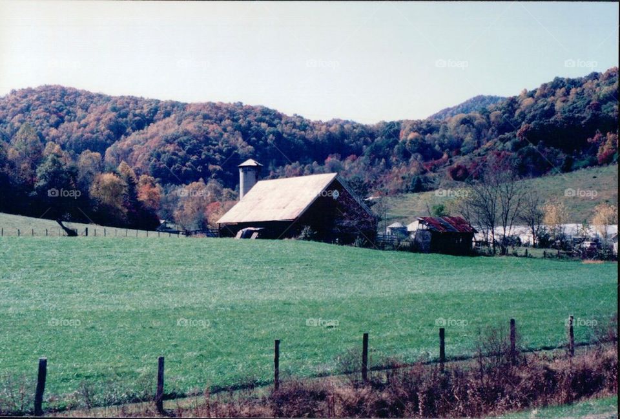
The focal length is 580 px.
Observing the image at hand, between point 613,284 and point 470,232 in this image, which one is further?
point 470,232

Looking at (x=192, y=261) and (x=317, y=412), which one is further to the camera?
(x=192, y=261)

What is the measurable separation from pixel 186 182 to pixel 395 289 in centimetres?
4456

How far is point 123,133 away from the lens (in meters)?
65.9

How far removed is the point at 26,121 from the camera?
59.5m

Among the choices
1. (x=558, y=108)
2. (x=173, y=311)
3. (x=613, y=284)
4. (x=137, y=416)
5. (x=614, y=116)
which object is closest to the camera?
(x=137, y=416)

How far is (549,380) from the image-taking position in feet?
41.0

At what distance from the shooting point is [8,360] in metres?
13.0

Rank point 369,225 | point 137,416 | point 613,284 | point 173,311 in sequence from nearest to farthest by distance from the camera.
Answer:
1. point 137,416
2. point 173,311
3. point 613,284
4. point 369,225

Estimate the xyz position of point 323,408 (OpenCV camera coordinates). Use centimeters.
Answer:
(25, 357, 1048)

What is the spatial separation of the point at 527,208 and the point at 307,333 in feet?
158

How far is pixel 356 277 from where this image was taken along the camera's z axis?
99.3 ft

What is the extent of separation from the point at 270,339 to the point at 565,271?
92.2 feet

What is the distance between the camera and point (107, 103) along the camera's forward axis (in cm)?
6656

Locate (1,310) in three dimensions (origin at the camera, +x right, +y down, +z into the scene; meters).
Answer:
(-9.83, 3.20, 18.58)

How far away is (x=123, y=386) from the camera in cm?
1126

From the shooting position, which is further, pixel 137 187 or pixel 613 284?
pixel 137 187

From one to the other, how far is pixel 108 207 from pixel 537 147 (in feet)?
179

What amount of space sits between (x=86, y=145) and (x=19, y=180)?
11.9m

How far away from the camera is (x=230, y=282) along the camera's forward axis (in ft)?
88.5

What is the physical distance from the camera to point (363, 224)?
1823 inches

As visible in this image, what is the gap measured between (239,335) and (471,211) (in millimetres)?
52533

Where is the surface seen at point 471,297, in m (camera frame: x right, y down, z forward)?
(6.91, 3.75, 24.98)
